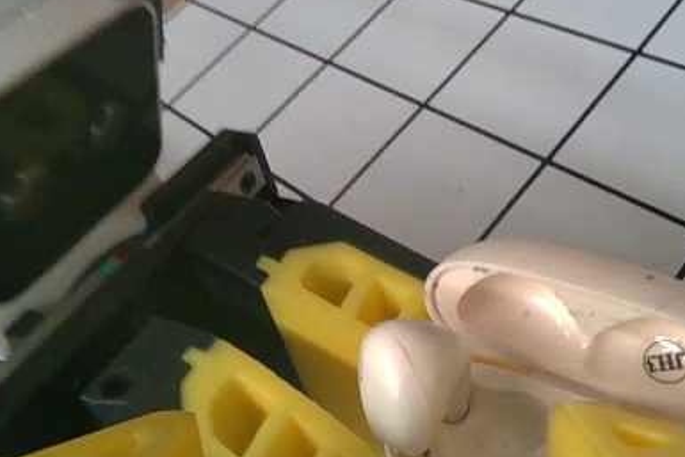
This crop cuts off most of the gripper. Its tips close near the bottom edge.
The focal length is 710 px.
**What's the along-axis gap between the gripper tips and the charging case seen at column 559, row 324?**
Around 0.8 inches

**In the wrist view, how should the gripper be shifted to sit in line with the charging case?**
1.2 inches right; 0.2 inches up

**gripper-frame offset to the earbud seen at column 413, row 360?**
0.2 inches right; 0.3 inches up; 0.3 inches forward

